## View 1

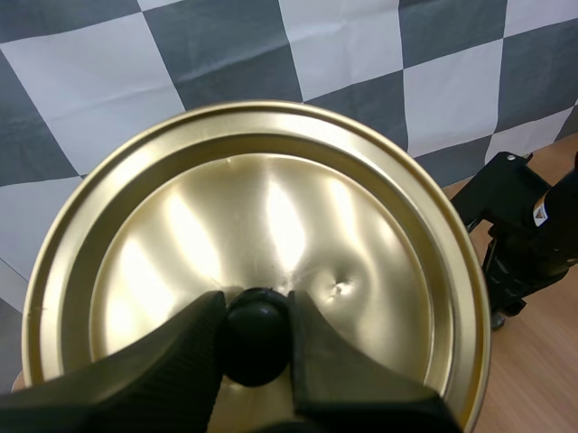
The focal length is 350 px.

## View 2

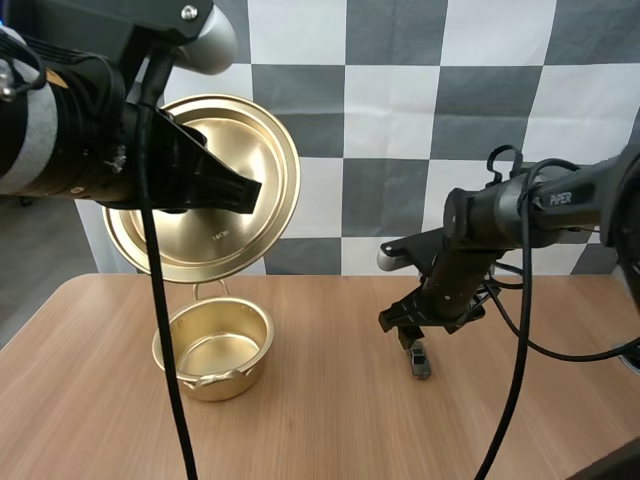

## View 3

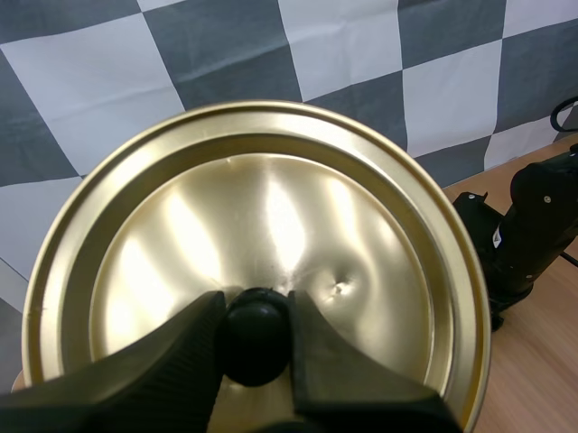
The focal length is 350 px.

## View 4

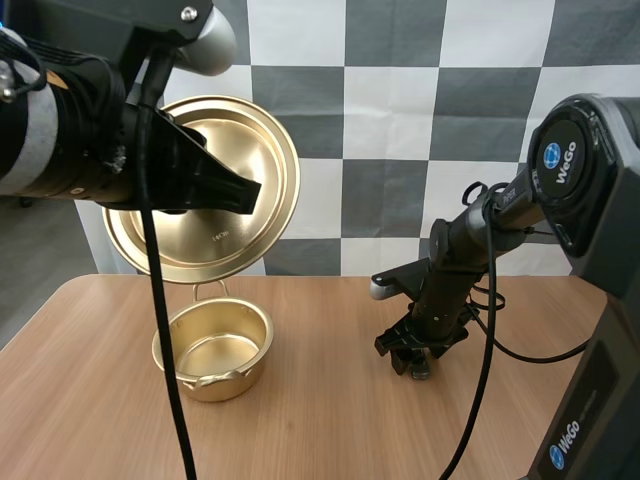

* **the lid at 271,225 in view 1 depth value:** 0.149 metres
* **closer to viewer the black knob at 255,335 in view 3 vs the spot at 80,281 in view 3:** the black knob at 255,335 in view 3
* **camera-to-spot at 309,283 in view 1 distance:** 0.146 metres
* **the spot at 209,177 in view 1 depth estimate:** 0.152 metres
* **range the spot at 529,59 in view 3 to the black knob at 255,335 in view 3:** 0.632 metres
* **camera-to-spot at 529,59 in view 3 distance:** 0.537 metres
